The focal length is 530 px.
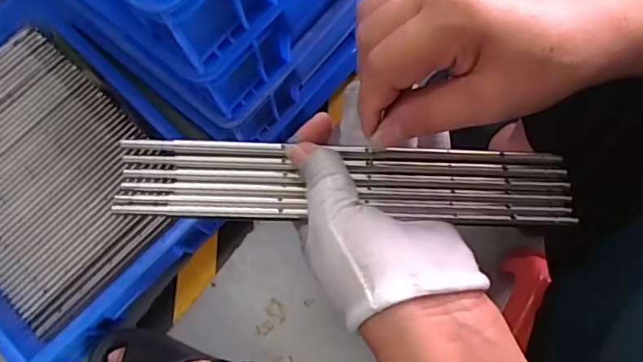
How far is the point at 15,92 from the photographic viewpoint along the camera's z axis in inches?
27.75

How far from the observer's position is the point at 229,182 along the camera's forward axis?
29.7 cm

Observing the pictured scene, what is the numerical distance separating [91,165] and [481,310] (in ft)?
1.917

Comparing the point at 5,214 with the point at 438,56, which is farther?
the point at 5,214

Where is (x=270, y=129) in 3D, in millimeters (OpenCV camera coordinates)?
(-61, -61, 638)

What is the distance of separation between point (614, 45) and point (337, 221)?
0.149 meters

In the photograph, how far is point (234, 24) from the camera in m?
0.428

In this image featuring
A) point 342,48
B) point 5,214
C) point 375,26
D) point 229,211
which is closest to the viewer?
point 375,26

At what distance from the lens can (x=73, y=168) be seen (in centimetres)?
68.9

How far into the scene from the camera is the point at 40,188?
68.4cm

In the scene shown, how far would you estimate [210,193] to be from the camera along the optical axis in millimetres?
293

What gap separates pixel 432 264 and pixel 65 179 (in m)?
0.584

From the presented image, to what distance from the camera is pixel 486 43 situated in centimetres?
22.6

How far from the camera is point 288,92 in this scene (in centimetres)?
63.2

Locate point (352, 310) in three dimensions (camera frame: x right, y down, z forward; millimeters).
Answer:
(14, 59, 240)

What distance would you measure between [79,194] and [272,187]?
0.478 meters

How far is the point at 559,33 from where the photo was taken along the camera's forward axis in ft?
0.749

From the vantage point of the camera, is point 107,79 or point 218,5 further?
point 107,79

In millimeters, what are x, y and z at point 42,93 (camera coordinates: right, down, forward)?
(-369, -115, 709)

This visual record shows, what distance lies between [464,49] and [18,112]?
658mm

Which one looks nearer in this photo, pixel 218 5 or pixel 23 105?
pixel 218 5

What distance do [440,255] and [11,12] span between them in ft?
2.236

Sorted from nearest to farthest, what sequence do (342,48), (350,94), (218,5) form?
(350,94)
(218,5)
(342,48)
